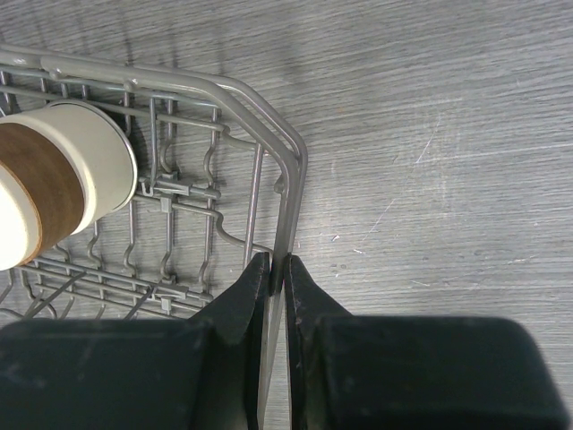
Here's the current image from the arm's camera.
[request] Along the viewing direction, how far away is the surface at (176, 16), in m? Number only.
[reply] 0.198
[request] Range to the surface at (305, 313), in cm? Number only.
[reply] 8.3
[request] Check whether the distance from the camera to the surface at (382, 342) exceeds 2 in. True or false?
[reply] False.
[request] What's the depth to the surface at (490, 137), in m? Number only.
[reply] 0.195
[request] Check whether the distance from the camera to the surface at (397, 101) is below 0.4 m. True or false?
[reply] True.
